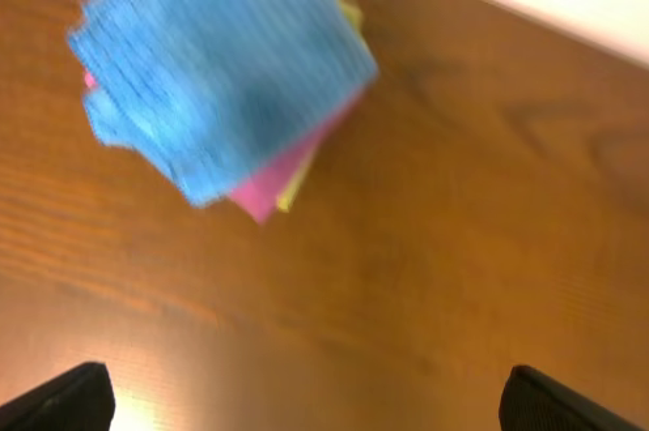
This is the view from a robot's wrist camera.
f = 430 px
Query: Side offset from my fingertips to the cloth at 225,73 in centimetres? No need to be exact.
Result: Should be 5 centimetres left.
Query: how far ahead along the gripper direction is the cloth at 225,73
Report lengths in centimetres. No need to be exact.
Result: The cloth at 225,73: 20 centimetres.
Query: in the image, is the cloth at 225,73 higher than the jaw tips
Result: Yes.
